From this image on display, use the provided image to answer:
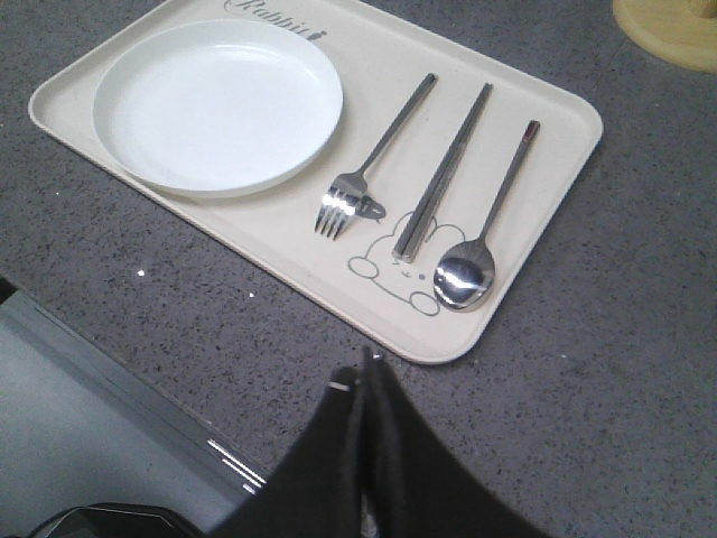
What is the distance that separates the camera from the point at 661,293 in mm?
360

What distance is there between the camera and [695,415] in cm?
31.7

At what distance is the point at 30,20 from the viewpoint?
0.484m

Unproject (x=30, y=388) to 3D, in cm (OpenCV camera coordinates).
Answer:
(-66.9, 27.3, 114.8)

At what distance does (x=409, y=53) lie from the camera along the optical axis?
477mm

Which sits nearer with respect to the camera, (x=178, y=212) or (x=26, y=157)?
(x=178, y=212)

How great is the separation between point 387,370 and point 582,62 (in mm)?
462

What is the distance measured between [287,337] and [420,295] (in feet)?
0.291

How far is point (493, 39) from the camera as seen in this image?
0.496 metres

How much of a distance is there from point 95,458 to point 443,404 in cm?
99.2

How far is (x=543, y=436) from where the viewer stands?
0.308m

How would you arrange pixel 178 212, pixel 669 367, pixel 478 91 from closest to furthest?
pixel 669 367, pixel 178 212, pixel 478 91

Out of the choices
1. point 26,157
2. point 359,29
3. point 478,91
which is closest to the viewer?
point 26,157

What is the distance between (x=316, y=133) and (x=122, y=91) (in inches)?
6.14

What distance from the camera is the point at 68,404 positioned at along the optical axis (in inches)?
44.66

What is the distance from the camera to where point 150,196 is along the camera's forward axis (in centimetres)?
38.1

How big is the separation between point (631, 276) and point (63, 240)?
376 mm

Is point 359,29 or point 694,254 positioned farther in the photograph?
point 359,29

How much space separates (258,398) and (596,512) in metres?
0.190

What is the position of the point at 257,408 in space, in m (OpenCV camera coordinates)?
(-0.055, 0.086, 0.313)

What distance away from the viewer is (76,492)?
1.050 m

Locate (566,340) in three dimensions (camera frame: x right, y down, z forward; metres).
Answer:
(0.130, 0.052, 0.340)

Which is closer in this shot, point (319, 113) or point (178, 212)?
point (178, 212)
